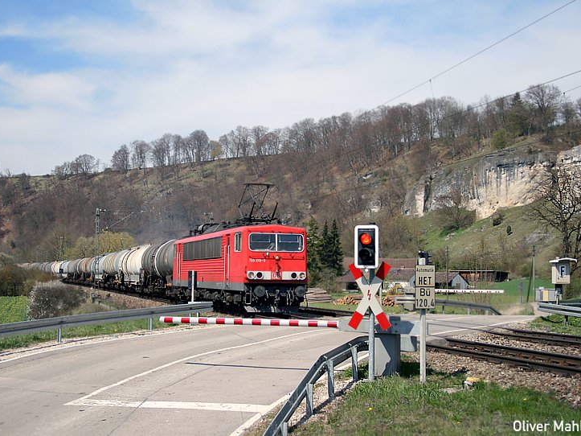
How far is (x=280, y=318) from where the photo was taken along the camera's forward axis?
23.9 meters

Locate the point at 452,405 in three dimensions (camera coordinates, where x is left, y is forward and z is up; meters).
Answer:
(-2.09, 8.31, -2.43)

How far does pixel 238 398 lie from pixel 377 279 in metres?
2.89

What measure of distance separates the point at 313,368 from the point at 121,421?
2.63 metres

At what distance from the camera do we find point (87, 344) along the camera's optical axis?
51.6ft

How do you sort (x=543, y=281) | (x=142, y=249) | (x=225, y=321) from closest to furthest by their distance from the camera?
1. (x=225, y=321)
2. (x=142, y=249)
3. (x=543, y=281)

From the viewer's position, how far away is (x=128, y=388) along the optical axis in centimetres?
1048

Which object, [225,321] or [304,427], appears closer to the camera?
[304,427]

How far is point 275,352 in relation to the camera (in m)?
14.6

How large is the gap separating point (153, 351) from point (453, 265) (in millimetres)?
60634

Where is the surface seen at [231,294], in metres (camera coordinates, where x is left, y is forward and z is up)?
(2.29, 24.95, -2.97)

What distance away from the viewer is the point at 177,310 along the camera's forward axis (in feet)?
64.7

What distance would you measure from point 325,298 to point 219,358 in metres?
28.1

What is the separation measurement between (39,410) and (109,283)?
1742 inches

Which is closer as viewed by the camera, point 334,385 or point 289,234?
point 334,385

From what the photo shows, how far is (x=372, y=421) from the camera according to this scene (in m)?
7.78

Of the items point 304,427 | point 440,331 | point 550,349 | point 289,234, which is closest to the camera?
point 304,427

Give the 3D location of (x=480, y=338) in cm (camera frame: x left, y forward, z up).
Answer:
(-537, 1816, -341)

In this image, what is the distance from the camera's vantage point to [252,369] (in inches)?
483

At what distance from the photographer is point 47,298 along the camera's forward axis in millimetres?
41975

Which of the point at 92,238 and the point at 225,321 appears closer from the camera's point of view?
the point at 225,321

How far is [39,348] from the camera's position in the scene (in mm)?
14968

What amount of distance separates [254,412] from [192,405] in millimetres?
985
